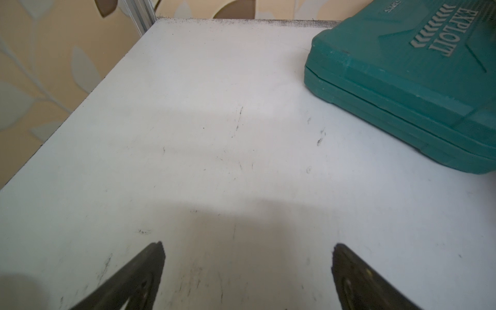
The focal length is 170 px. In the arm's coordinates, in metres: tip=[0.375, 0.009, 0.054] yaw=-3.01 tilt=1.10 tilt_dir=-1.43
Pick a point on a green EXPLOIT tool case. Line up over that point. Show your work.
Green EXPLOIT tool case: pixel (403, 63)
Going straight down, the gripper lands at: (248, 261)
Offset right in the picture: about 0.144 m
Offset up in the picture: about 0.139 m
Picture right, in the arm's axes = (cos(yaw), sin(yaw)) = (cos(-3.01), sin(-3.01)) = (-0.991, -0.131)
Picture up, in the arm's axes = (-sin(yaw), cos(yaw)) = (0.131, -0.991)
Move = offset right * picture right + offset up * picture up = 0.144 * (-0.991, -0.131) + 0.139 * (0.131, -0.991) = (-0.124, -0.157) m
Goal = tip + move = (0.375, 0.009) + (-0.124, -0.157) = (0.251, -0.148) m
Distance to move = sqrt((-0.124)^2 + (-0.157)^2) = 0.200 m
Lined up to begin with (within 0.02 m)? 0.200 >= 0.02, so no
